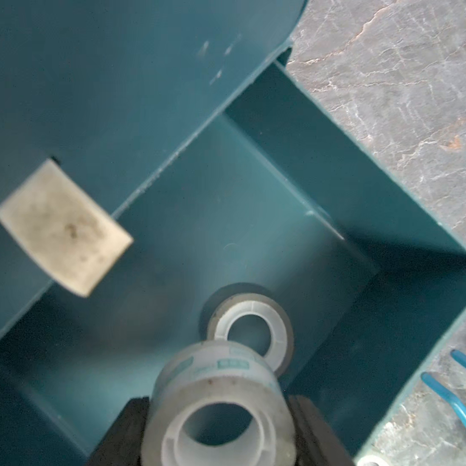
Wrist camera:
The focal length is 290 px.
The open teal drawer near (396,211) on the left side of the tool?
No.
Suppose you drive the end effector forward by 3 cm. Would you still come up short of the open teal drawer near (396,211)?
Yes.
